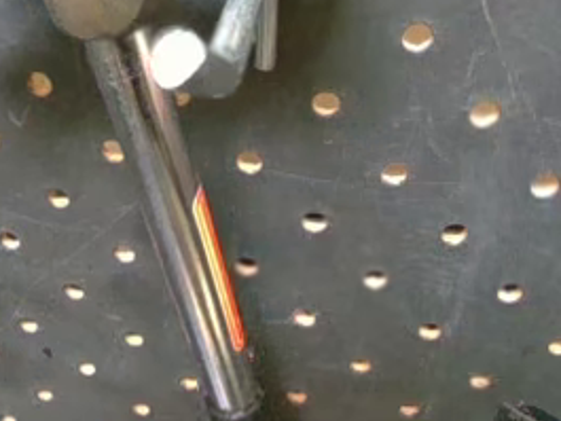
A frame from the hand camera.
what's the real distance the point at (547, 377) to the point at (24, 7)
5.7 inches
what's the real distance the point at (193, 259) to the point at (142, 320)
1.4 inches
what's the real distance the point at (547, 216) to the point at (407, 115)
1.5 inches
